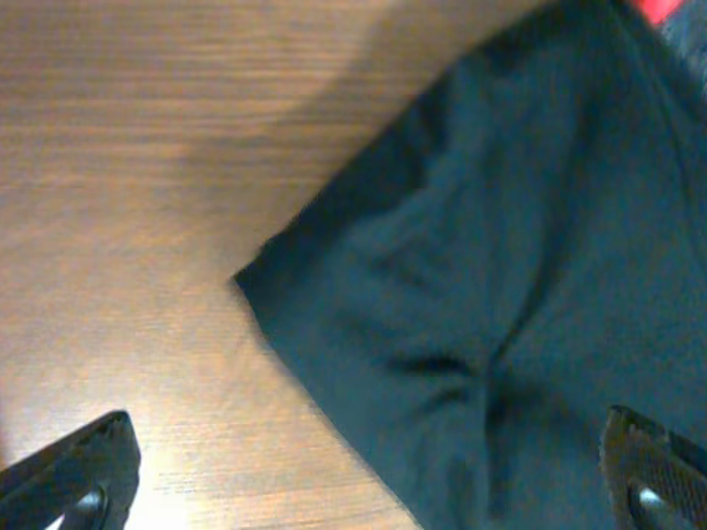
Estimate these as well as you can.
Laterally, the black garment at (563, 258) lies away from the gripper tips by 8 centimetres to the right.
